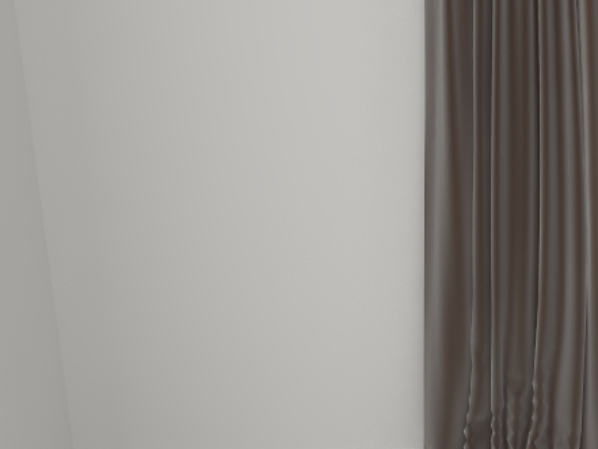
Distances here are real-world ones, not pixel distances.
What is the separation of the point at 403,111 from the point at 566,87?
0.40 meters

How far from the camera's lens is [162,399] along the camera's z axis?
3.14m

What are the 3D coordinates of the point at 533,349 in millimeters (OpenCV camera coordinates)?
(570, 303, 2900)

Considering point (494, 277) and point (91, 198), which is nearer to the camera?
point (494, 277)

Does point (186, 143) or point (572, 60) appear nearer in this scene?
point (572, 60)

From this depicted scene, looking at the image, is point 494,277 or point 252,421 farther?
point 252,421

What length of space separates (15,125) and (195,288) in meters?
0.59

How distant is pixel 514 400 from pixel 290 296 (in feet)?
2.02

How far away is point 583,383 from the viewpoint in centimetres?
288

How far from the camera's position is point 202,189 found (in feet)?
9.92

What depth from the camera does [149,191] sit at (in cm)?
304

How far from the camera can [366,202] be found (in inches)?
117

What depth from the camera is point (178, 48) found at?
9.74 ft

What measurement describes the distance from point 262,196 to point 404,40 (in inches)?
20.1

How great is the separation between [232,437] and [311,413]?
22 centimetres

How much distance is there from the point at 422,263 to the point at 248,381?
0.55m

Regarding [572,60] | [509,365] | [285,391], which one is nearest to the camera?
[572,60]

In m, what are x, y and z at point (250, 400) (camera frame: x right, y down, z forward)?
(-0.13, 0.46, 3.11)

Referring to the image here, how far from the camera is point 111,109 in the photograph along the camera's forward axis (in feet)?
9.89

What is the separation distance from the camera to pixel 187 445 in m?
3.15

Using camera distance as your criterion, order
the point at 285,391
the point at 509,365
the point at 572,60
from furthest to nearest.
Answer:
the point at 285,391 → the point at 509,365 → the point at 572,60

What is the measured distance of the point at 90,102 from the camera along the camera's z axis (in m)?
3.02

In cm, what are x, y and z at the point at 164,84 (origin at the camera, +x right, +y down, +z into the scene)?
(-33, -34, 299)
